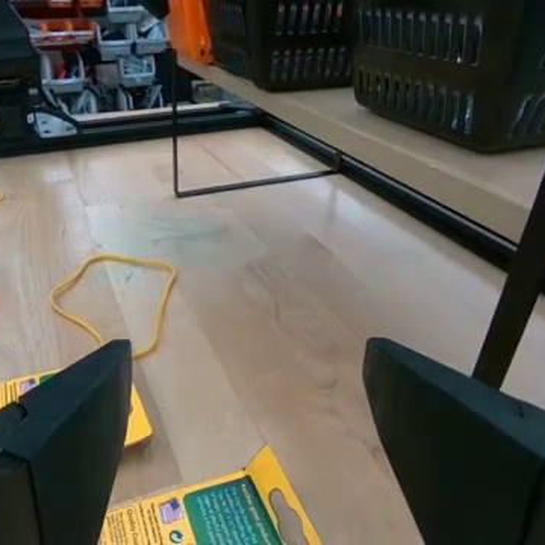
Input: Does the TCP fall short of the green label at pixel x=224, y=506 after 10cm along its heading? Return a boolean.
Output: False
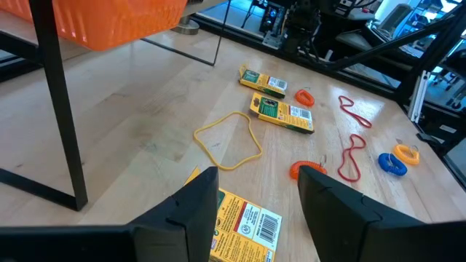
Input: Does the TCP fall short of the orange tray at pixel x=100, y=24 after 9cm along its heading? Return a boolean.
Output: False
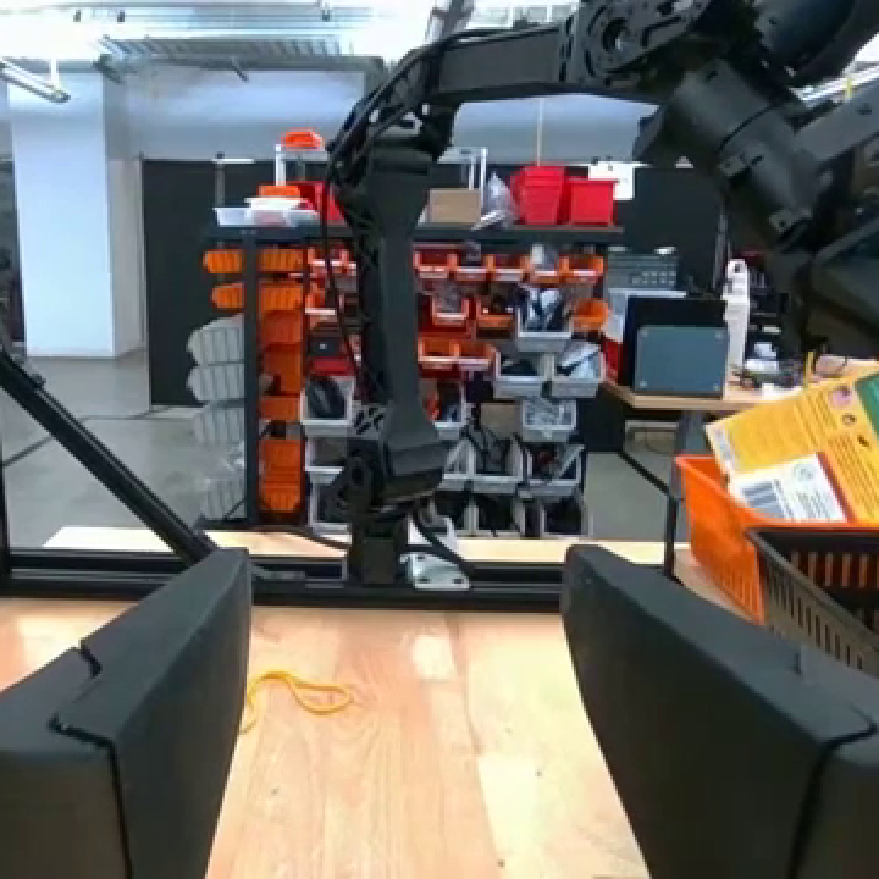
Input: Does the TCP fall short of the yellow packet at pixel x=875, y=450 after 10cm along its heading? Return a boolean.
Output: True
